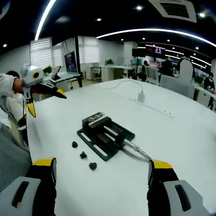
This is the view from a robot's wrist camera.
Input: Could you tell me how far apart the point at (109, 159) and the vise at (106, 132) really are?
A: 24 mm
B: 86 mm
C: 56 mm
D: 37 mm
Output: B
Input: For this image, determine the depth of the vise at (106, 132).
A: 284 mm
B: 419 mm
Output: A
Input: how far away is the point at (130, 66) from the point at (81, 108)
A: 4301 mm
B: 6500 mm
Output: A
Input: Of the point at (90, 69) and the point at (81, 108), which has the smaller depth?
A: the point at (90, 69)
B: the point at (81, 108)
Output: B
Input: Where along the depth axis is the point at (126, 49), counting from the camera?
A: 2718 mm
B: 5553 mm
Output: B
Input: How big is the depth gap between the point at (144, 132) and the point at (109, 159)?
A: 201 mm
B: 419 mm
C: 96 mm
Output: C
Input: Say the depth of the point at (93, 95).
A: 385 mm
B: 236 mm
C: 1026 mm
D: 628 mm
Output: D
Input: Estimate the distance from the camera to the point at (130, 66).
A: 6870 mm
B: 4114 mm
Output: B
